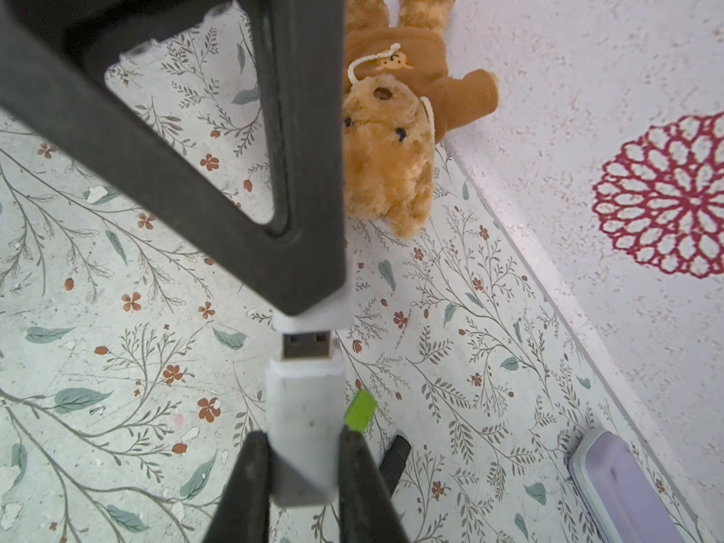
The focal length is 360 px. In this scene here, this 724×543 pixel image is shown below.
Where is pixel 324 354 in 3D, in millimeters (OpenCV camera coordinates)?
(-10, 19, 87)

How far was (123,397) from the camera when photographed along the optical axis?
0.730 feet

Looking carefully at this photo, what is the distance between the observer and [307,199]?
6.7 centimetres

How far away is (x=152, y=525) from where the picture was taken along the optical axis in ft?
0.706

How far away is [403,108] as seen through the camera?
31.2 cm

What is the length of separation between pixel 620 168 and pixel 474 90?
21.7cm

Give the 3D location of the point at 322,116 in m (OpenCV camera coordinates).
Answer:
(-0.007, -0.026, 0.061)

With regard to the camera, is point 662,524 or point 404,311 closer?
point 404,311

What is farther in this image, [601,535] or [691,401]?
[691,401]

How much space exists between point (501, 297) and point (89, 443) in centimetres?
45.0

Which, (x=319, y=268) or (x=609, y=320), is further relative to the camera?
(x=609, y=320)

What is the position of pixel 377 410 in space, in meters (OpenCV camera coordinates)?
(0.011, 0.116, 0.335)

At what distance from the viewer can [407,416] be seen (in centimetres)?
35.2

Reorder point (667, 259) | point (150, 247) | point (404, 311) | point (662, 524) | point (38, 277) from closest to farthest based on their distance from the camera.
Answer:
point (38, 277) < point (150, 247) < point (404, 311) < point (662, 524) < point (667, 259)

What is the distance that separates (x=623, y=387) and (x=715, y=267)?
19.8cm

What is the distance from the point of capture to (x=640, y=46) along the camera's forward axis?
0.414m

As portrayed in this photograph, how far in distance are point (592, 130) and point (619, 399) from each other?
359 millimetres

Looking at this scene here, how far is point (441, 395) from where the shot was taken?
0.382 metres

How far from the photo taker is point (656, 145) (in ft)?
1.460

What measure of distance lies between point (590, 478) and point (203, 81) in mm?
548

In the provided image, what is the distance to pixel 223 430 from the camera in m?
0.254

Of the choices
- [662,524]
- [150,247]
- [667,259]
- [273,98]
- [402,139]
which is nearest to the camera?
[273,98]

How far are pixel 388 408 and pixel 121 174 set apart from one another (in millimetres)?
325
